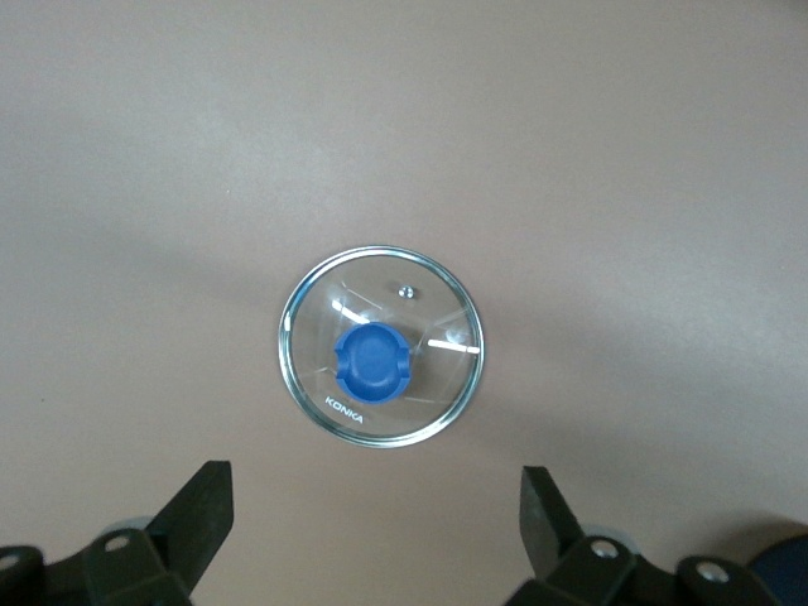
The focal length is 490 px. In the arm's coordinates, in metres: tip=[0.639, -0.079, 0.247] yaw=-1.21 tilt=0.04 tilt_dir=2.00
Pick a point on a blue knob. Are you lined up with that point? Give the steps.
Blue knob: at (371, 350)
Where the gripper would land: (405, 369)
Gap right in the picture ≈ -0.025 m
Gap up in the picture ≈ 0.014 m
Picture right, in the arm's axes = (cos(yaw), sin(yaw)) = (cos(-1.21), sin(-1.21)) = (0.353, -0.936)
Picture up, in the arm's axes = (-sin(yaw), cos(yaw)) = (0.936, 0.353)
Move = gap right × picture right + gap up × picture up = -0.025 × (0.353, -0.936) + 0.014 × (0.936, 0.353) = (0.004, 0.028) m
Goal = tip + move = (0.639, -0.079) + (0.004, 0.028) = (0.643, -0.051) m
Length of the move = √(0.004² + 0.028²) = 0.028 m
Lined up (within 0.02 m)? 0.028 ≥ 0.02, so no
